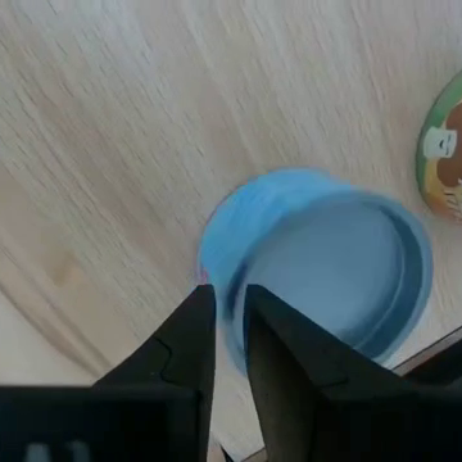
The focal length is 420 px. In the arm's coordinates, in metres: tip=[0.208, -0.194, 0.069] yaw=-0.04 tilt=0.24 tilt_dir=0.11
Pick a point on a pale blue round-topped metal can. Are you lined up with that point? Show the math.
Pale blue round-topped metal can: pixel (327, 276)
Where the gripper would land: (202, 264)
Offset right in the image ≈ 0.037 m
Offset up in the image ≈ -0.001 m
Image right, in the arm's axes = (cos(yaw), sin(yaw)) = (cos(-0.04), sin(-0.04)) = (0.999, -0.040)
Image up, in the arm's axes = (-sin(yaw), cos(yaw)) = (0.040, 0.999)
Move = offset right × image right + offset up × image up = 0.037 × (0.999, -0.040) + (-0.001) × (0.040, 0.999) = (0.037, -0.002) m
Goal = tip + move = (0.208, -0.194) + (0.037, -0.002) = (0.245, -0.196) m
Length of the move = √(0.037² + (-0.002)²) = 0.037 m
Lined up (within 0.02 m)? 0.037 ≥ 0.02, so no
